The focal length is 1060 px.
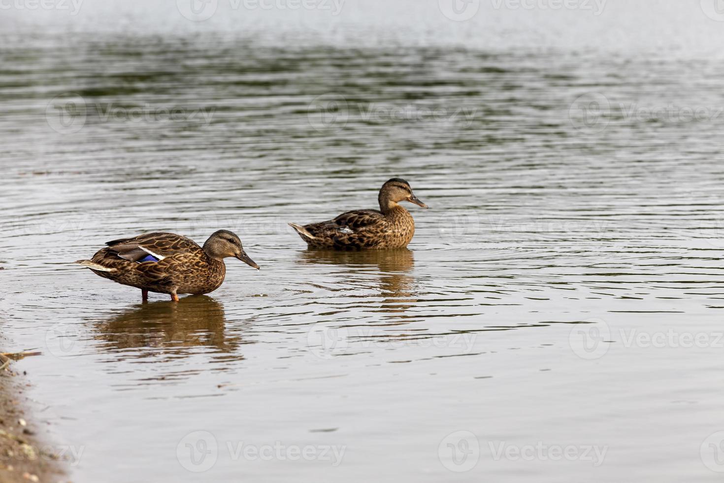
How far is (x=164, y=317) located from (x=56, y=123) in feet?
59.8

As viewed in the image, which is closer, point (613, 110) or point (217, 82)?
point (613, 110)

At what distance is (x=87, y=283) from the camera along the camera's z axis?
13.3 meters

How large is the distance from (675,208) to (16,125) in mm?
18315

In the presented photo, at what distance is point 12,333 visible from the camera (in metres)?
10.9

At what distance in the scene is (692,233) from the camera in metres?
15.4

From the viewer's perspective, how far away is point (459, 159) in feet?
74.1

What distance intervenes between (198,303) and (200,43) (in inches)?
1658

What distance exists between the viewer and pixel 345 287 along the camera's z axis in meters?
13.0

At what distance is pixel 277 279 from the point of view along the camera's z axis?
13375 mm

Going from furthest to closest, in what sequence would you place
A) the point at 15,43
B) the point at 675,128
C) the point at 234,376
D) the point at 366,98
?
1. the point at 15,43
2. the point at 366,98
3. the point at 675,128
4. the point at 234,376

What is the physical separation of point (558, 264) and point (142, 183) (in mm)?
9731

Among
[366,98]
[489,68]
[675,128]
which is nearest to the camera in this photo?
[675,128]

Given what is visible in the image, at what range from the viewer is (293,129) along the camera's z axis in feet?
87.8

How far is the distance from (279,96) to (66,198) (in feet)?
46.6

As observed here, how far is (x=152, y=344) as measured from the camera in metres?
10.6

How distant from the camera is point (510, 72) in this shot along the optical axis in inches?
1452

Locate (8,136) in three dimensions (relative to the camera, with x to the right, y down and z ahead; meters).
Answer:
(-8.83, -2.61, 26.48)

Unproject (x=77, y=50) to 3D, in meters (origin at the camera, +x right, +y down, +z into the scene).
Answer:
(-13.18, -8.85, 49.09)

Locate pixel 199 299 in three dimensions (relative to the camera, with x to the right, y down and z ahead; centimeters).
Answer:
(-194, 70, 1266)

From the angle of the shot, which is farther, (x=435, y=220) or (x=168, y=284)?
(x=435, y=220)

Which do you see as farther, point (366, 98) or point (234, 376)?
point (366, 98)

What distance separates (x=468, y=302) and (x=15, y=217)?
29.1 ft
